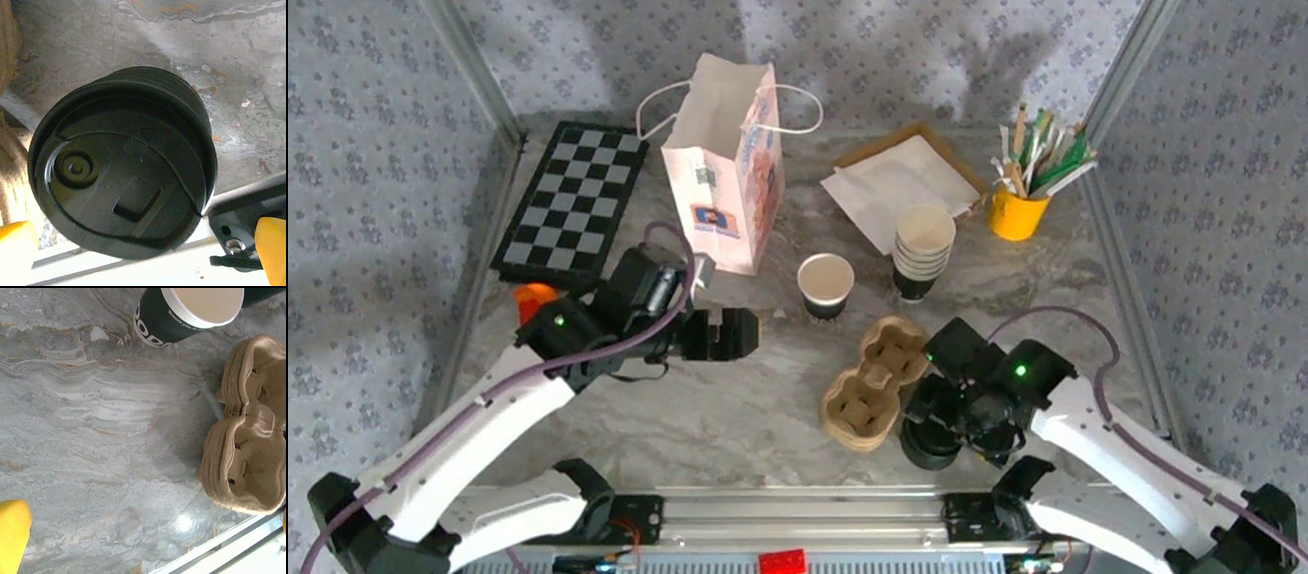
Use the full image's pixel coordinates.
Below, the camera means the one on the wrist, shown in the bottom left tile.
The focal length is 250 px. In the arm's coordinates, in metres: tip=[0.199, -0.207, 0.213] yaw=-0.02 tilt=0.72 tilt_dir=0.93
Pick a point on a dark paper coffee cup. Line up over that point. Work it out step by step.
Dark paper coffee cup: pixel (192, 299)
Spot straight below the gripper: (72, 472)
Error right in the picture ~ 0.077 m
Error up in the picture ~ 0.153 m
Picture right, in the arm's axes = (cos(yaw), sin(yaw)) = (cos(-0.02), sin(-0.02)) = (1.000, -0.020)
Picture up, in the arm's axes = (-sin(yaw), cos(yaw)) = (0.020, 1.000)
Move = error right * picture right + error up * picture up = 0.077 * (1.000, -0.020) + 0.153 * (0.020, 1.000) = (0.080, 0.151) m
Target = tip + move = (0.199, -0.207) + (0.080, 0.151) = (0.279, -0.056) m
Distance to move = sqrt(0.080**2 + 0.151**2) = 0.171 m
Lined up already (within 0.02 m)? 0.171 >= 0.02, so no
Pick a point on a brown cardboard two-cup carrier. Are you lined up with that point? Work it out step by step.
Brown cardboard two-cup carrier: pixel (253, 439)
Spot straight below the gripper: (72, 472)
Error right in the picture ~ 0.206 m
Error up in the picture ~ 0.036 m
Picture right, in the arm's axes = (cos(yaw), sin(yaw)) = (cos(-0.02), sin(-0.02)) = (1.000, -0.020)
Picture up, in the arm's axes = (-sin(yaw), cos(yaw)) = (0.020, 1.000)
Move = error right * picture right + error up * picture up = 0.206 * (1.000, -0.020) + 0.036 * (0.020, 1.000) = (0.207, 0.032) m
Target = tip + move = (0.199, -0.207) + (0.207, 0.032) = (0.406, -0.175) m
Distance to move = sqrt(0.207**2 + 0.032**2) = 0.209 m
Lined up (within 0.02 m)? 0.209 >= 0.02, so no
